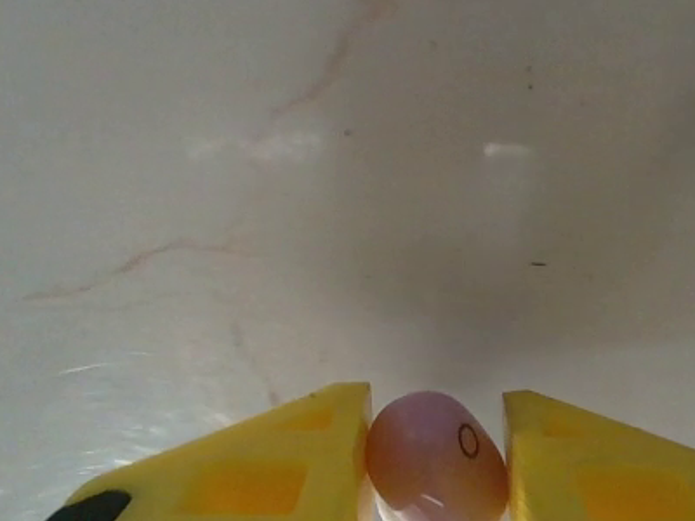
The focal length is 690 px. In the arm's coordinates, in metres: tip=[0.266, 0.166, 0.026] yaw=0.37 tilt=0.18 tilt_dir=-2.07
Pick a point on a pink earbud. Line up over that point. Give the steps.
Pink earbud: pixel (438, 464)
Going straight down, the gripper lands at: (440, 421)
Gap right in the image ≈ 0.000 m
Gap up in the image ≈ 0.001 m
Image right, in the arm's axes = (cos(yaw), sin(yaw)) = (cos(0.37), sin(0.37)) = (0.932, 0.362)
Image up, in the arm's axes = (-sin(yaw), cos(yaw)) = (-0.362, 0.932)
Move = gap right × image right + gap up × image up = 0.000 × (0.932, 0.362) + 0.001 × (-0.362, 0.932) = (0.000, 0.001) m
Goal = tip + move = (0.266, 0.166) + (0.000, 0.001) = (0.266, 0.167) m
Distance to move = √(0.000² + 0.001²) = 0.001 m
Lined up already (within 0.02 m)? 0.001 < 0.02, so yes
